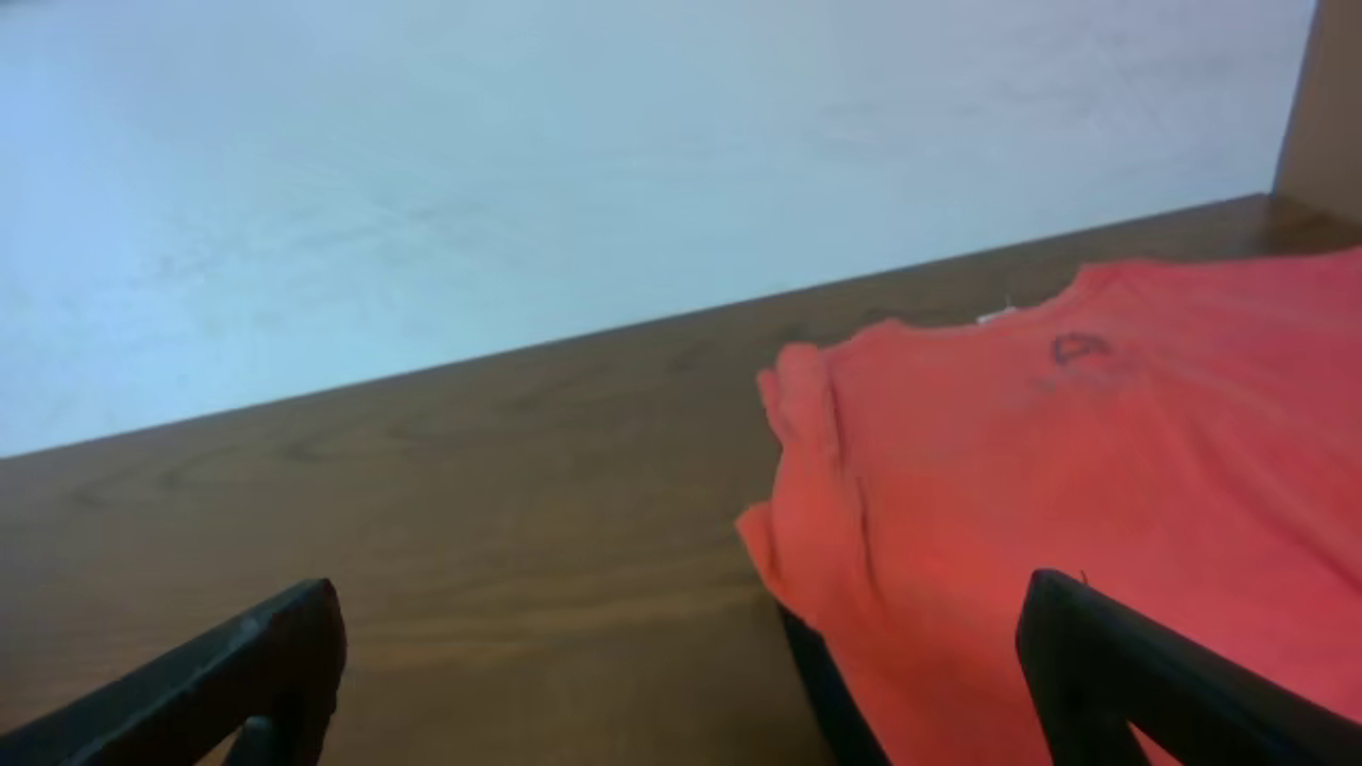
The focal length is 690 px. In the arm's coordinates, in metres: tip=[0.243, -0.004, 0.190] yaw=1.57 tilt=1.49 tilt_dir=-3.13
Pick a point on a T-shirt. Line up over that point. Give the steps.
T-shirt: pixel (1109, 437)
Going straight down, the gripper lands: below the picture
Error right in the picture ≈ 0.206 m
Error up in the picture ≈ 0.256 m
Picture right, in the arm's axes = (cos(yaw), sin(yaw)) = (cos(1.57), sin(1.57)) = (0.001, 1.000)
Picture up, in the arm's axes = (-sin(yaw), cos(yaw)) = (-1.000, 0.001)
Move = error right * picture right + error up * picture up = 0.206 * (0.001, 1.000) + 0.256 * (-1.000, 0.001) = (-0.256, 0.206) m
New position = tip + move = (0.243, -0.004) + (-0.256, 0.206) = (-0.013, 0.202) m
Length of the move = sqrt((-0.256)^2 + 0.206^2) = 0.329 m
Lined up before the move (within 0.02 m)? 0.329 >= 0.02, so no
